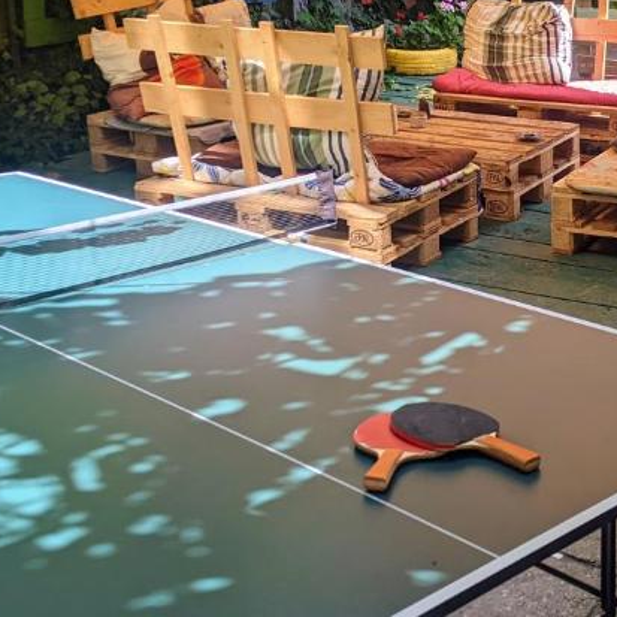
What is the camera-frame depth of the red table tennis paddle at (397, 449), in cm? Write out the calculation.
Edge pixels: (366, 491), (435, 447)
True span across the view ≈ 14.3 cm
Span in pixels = √((435 - 366)² + (491 - 447)²) = 82 px
Focal length ≈ 1230 px
Depth = focal length · true span / span in pixels = 1230 · 14.3 / 82 = 214.5 cm
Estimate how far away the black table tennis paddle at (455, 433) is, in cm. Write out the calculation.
Edge pixels: (389, 423), (541, 458)
True span across the view ≈ 27.9 cm
Span in pixels = √((541 - 389)² + (458 - 423)²) = 156 px
Depth = focal length · true span / span in pixels = 1230 · 27.9 / 156 = 220.0 cm
